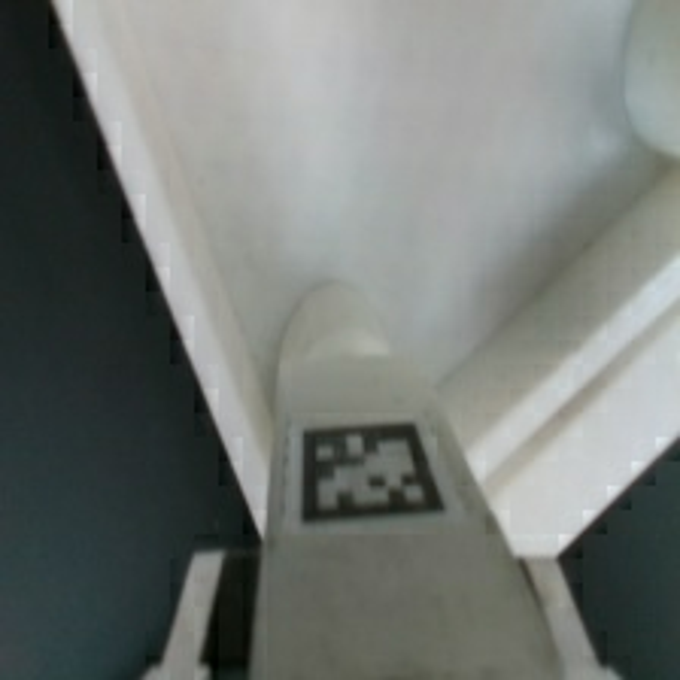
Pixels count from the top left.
The spot at pixel (x=13, y=587) or the spot at pixel (x=132, y=56): which one is nearer the camera? Tell me briefly. The spot at pixel (x=132, y=56), it seems.
Depth of the spot at pixel (x=663, y=56) from the viewer? Tell me briefly. Depth: 13.2 cm.
Could you estimate how far the spot at pixel (x=550, y=481) is from the camera? Tell me briefly. About 13.4 cm from the camera.
Compute the depth of the spot at pixel (x=663, y=408) in camera coordinates. Tell me briefly. About 13.4 cm from the camera.
Looking at this photo, what's the depth of the spot at pixel (x=654, y=447)? Tell me briefly. The camera is 13.6 cm from the spot at pixel (x=654, y=447).
